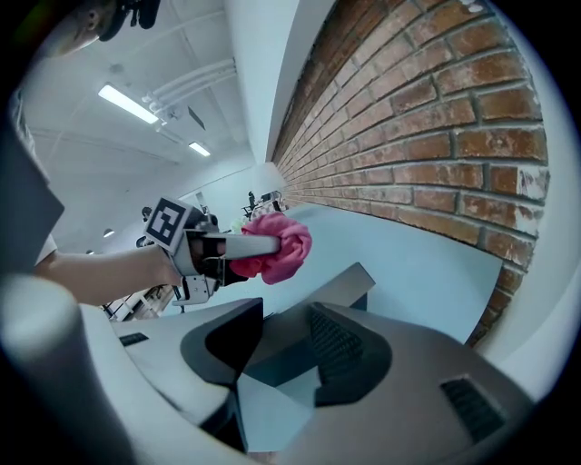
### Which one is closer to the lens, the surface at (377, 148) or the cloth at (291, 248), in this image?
cloth at (291, 248)

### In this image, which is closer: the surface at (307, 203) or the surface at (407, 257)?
surface at (407, 257)

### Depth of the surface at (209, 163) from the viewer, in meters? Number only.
4.201

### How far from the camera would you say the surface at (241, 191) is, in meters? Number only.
4.704

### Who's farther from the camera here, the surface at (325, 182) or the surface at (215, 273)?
surface at (325, 182)

